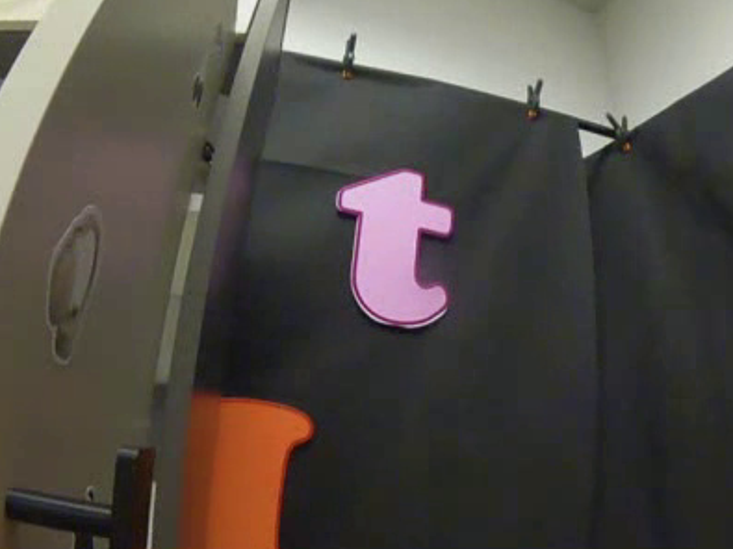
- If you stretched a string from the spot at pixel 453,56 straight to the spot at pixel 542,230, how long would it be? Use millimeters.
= 1039
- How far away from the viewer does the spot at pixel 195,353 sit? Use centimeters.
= 36.3
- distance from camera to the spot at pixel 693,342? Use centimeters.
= 76.4
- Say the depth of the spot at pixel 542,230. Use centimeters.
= 98.9
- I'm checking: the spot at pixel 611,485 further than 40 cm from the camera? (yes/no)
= yes
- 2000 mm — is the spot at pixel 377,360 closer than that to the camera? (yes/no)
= yes
